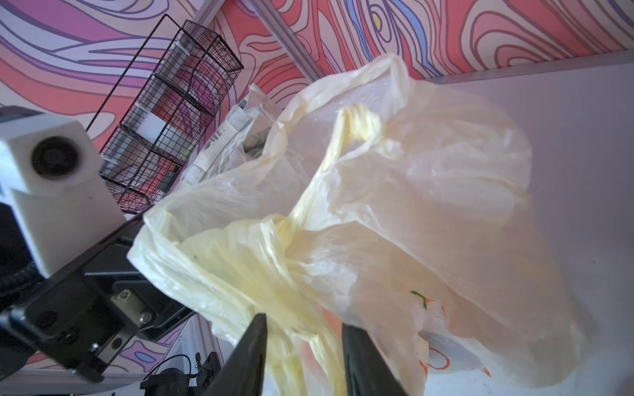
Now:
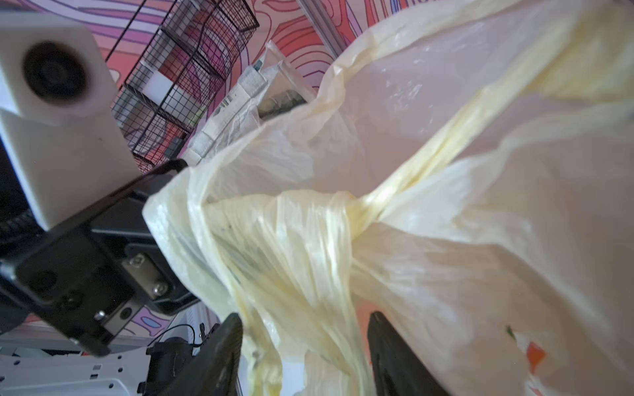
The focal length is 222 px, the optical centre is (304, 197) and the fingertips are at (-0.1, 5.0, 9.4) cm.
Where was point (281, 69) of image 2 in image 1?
[262, 110]
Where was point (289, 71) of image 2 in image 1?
[269, 110]
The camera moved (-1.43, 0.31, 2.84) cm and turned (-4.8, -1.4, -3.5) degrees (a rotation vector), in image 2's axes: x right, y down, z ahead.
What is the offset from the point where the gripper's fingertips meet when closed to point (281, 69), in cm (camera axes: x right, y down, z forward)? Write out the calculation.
Same point in image 1: (262, 110)
Lens distortion: small, but non-square pixels can throw off triangulation
Depth ≈ 24.9 cm
Right of the camera ≈ -2.5 cm
Down from the camera ≈ -13.5 cm
From the fingertips = (right, down, depth) − fingertips = (-2.5, -13.5, 24.9) − (-0.1, 5.0, 9.4) = (-2.4, -18.5, 15.5) cm
Between the fingers? no
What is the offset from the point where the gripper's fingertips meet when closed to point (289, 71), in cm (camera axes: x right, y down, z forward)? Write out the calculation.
Same point in image 1: (269, 110)
Lens distortion: small
Corrected for the turn = (269, 110) rotated by (4.8, 1.4, 3.5) degrees = (279, 86)
Shift in y = 86 − 71 = 15 px
Pixels from centre = 86 − 197 = -111 px
Depth = (focal length × move down − pixels from centre × move ahead) ÷ shift = (222 × 0.31 − (-111) × 2.84) ÷ 15 = (68.82 − (-315.24)) ÷ 15 = 384.06 ÷ 15 = 25.6 cm
Right of the camera ≈ -1.7 cm
Down from the camera ≈ -13.7 cm
From the fingertips = (right, down, depth) − fingertips = (-1.7, -13.7, 25.6) − (-0.1, 5.0, 9.4) = (-1.6, -18.7, 16.2) cm
Between the fingers? no
